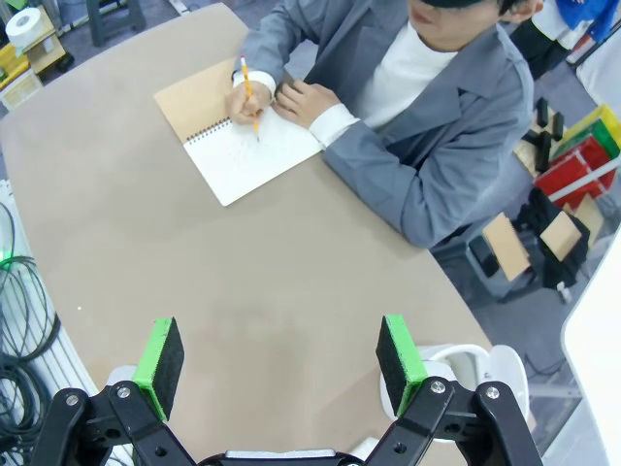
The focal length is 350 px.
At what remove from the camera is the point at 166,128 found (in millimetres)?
581

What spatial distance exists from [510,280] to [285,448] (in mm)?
1062

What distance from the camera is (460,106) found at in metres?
0.483

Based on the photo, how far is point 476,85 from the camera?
1.491ft

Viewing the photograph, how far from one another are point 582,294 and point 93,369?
3.394ft

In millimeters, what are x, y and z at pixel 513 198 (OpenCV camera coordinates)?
(1192, -254, 1840)

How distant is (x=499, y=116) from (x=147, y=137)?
1.938 ft

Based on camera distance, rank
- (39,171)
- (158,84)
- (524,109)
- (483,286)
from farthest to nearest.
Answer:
(483,286) → (158,84) → (39,171) → (524,109)

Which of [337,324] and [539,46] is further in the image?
[539,46]

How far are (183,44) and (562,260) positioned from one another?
1493 mm

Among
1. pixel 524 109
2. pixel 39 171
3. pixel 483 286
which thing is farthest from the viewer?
pixel 483 286

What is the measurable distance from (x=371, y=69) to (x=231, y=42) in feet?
1.039

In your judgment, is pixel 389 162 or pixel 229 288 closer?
pixel 229 288

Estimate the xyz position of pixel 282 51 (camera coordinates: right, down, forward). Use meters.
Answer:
(-0.057, -0.373, 0.626)

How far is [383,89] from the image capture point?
585 millimetres

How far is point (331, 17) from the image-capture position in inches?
22.30

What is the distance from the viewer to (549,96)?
2236 millimetres

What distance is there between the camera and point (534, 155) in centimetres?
196.4

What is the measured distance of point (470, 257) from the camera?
118.0 cm

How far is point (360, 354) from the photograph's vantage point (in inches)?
21.14

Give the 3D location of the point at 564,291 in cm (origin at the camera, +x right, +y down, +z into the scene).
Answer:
(147.4, 29.2, 167.6)

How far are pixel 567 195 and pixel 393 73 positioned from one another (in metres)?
1.710
